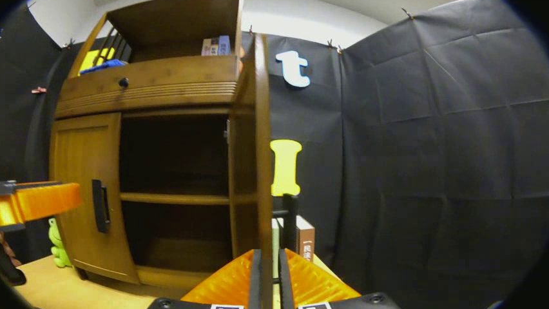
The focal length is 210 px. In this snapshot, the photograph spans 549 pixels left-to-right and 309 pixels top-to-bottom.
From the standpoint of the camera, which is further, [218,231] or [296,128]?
[296,128]

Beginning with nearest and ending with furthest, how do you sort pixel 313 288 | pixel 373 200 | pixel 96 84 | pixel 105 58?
pixel 313 288, pixel 96 84, pixel 105 58, pixel 373 200

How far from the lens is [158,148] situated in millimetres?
531

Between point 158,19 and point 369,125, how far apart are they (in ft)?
2.814

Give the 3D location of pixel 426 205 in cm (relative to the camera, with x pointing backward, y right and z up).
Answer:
(-50.8, 48.4, -17.9)

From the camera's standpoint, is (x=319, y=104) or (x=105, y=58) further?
(x=319, y=104)

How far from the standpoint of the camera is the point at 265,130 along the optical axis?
0.441 ft

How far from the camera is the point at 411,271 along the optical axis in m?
0.491

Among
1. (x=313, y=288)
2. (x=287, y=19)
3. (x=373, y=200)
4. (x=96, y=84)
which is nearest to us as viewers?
(x=313, y=288)

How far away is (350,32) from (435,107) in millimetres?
1115

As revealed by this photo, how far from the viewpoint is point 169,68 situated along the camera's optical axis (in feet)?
0.972

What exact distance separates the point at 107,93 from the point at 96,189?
191mm

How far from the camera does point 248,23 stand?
92.3 cm

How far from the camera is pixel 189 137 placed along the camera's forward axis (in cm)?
55.4

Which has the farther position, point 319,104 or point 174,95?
point 319,104

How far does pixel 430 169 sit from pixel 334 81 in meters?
0.623

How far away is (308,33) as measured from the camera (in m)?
1.033

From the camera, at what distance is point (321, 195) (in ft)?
2.773

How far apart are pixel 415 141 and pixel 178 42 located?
882 millimetres

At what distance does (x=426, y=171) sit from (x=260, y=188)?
2.065 ft

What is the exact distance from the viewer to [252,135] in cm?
14.5

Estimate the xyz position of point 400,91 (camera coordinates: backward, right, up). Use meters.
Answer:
(-0.618, 0.457, 0.257)

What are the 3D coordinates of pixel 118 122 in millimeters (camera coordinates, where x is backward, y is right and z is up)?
(-276, -264, 62)
